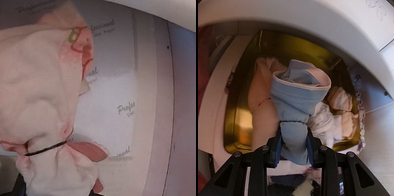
Find the distance between point (69,167) and the camera. Give it in cm. A rough figure will do.
Answer:
Roughly 9 cm from the viewpoint.
Say how far point (57,183) is from point (30,80). Give it in cm. A rough figure will do.
Answer:
I'd say 5 cm.
Camera-to-point (57,183) range, in cm? A rough figure will do.
Answer:
The camera is 8 cm from point (57,183).
